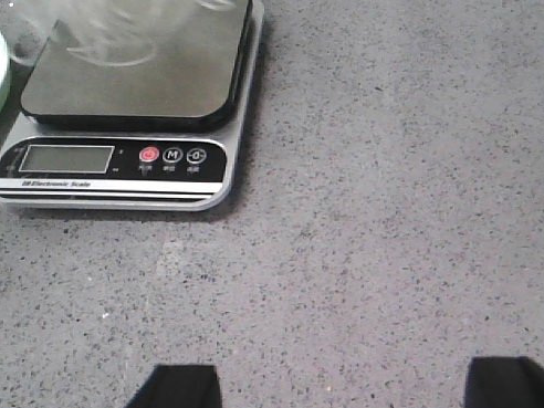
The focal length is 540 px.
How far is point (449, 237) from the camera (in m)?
0.320
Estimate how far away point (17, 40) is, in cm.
43.3
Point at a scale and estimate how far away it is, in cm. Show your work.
Pixel: (138, 137)
Opposite edges: (21, 102), (247, 106)
Span in pixels = √((247 - 21)² + (106 - 102)²) = 226 px
Actual span ≈ 13.9 cm
Depth = focal length · actual span / span in pixels = 540 · 13.9 / 226 = 33.2 cm
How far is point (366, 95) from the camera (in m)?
0.387
